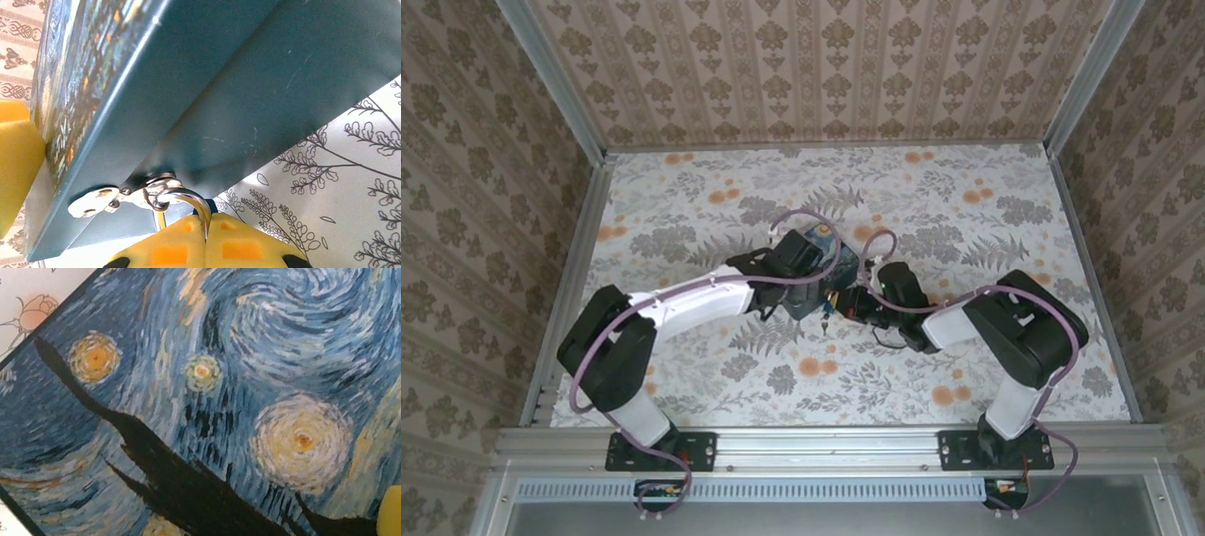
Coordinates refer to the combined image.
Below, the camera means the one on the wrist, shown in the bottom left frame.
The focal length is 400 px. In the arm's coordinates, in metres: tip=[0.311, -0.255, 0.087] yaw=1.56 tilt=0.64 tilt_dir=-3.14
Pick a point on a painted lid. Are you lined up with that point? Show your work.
Painted lid: at (265, 351)
Going straight down, the gripper lands at: (194, 507)
Offset right in the image ≈ 0.019 m
Offset up in the image ≈ 0.037 m
Image right, in the arm's axes = (cos(yaw), sin(yaw)) = (cos(1.56), sin(1.56)) = (0.011, 1.000)
Image up, in the arm's axes = (-sin(yaw), cos(yaw)) = (-1.000, 0.011)
Move = offset right × image right + offset up × image up = 0.019 × (0.011, 1.000) + 0.037 × (-1.000, 0.011) = (-0.037, 0.019) m
Goal = tip + move = (0.311, -0.255) + (-0.037, 0.019) = (0.274, -0.236) m
Distance to move = √((-0.037)² + 0.019²) = 0.042 m
Lined up (within 0.02 m)? 0.042 ≥ 0.02, so no
